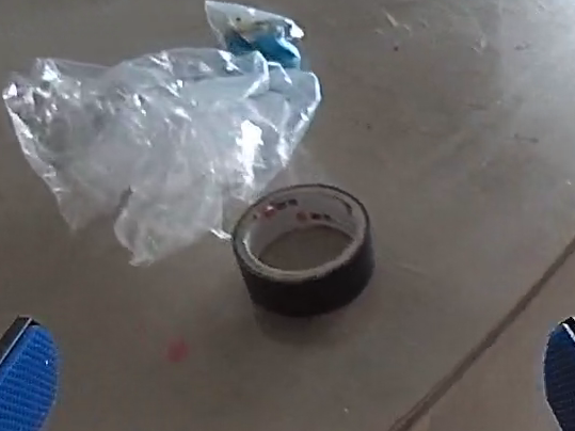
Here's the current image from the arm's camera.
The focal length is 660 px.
the black tape roll span across ... 45 mm
